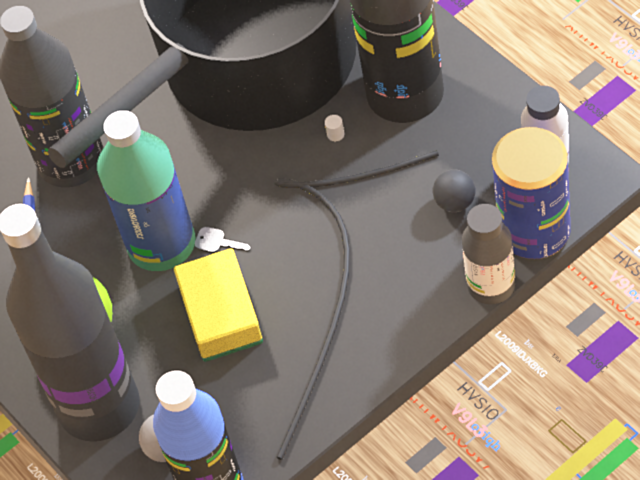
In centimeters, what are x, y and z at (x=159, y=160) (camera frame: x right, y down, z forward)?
(-14.2, -7.0, 184.3)

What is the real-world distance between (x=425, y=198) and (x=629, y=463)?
2.170 feet

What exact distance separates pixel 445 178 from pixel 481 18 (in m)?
0.992

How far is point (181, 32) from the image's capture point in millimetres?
2099

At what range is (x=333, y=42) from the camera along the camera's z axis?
1978 mm

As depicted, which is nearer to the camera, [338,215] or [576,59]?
[338,215]

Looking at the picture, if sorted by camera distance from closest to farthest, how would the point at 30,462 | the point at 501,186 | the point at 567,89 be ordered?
1. the point at 501,186
2. the point at 30,462
3. the point at 567,89

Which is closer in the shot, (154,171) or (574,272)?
(154,171)

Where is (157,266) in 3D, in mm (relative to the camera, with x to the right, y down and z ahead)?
(-152, 25, 1943)

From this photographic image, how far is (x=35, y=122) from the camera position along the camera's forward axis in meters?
1.928

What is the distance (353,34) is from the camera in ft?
6.684

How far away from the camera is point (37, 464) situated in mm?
2577

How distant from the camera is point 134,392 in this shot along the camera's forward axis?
6.087ft

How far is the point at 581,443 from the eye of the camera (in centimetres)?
250.1

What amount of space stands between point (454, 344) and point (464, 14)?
1094 mm

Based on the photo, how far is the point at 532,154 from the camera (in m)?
1.821

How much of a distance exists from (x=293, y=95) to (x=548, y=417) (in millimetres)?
709
